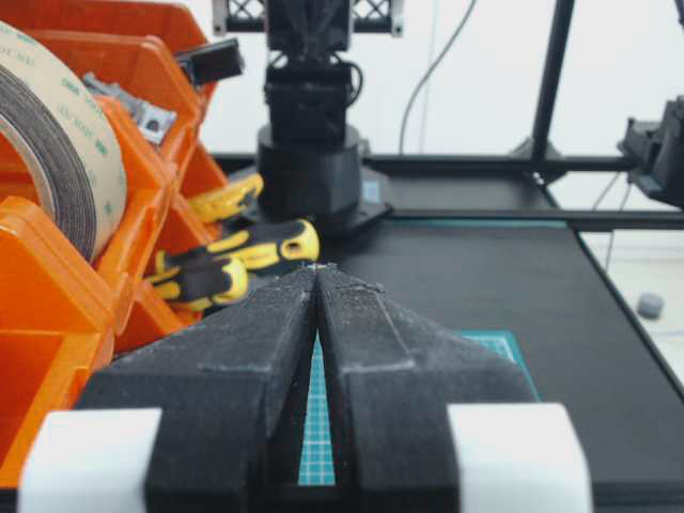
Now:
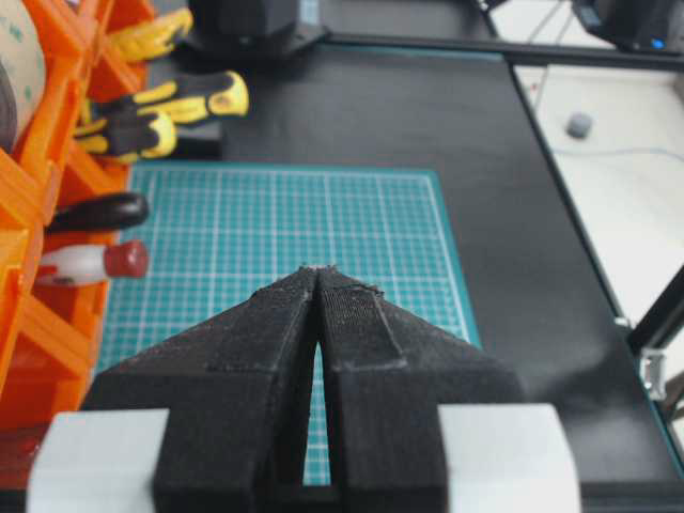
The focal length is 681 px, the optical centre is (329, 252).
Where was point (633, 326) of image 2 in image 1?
out of view
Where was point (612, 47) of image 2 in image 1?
[677, 210]
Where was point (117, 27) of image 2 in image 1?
[190, 193]
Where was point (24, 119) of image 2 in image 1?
[102, 234]
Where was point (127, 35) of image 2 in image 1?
[200, 199]
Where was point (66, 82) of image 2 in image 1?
[145, 209]
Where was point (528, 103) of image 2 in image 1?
[598, 263]
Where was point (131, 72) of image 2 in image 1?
[205, 229]
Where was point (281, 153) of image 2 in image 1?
hidden
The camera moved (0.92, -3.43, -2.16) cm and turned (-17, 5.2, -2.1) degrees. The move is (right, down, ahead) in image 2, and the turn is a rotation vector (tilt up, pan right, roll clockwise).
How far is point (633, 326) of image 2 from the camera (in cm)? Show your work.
Same point in image 1: out of view, so can't triangulate
Estimated depth ~ 59.1 cm
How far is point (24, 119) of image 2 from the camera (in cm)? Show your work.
Same point in image 1: (102, 234)
Lens distortion: small
Without the rotation = (102, 234) rotated by (17, -5.2, 2.1) degrees = (20, 9)
Shift in y = 9 - 119 = -110 px
Pixels from centre = 9 - 252 = -243 px
Depth = (focal length * move down - pixels from centre * move ahead) / shift = (681 * (-3.43) - (-243) * (-2.16)) / (-110) = (-2335.83 - 524.88) / (-110) = -2860.71 / (-110) = 26.0 cm
